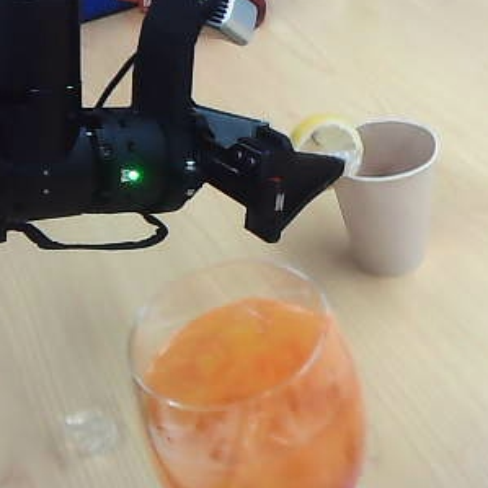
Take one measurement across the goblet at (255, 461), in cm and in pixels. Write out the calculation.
True size ≈ 6.8 cm
Endpoints: (159, 477), (364, 443)
Size in pixels = √((364 - 159)² + (477 - 443)²) = 208 px
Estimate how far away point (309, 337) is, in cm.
24.5
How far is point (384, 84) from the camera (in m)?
0.746
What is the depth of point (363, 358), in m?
0.475
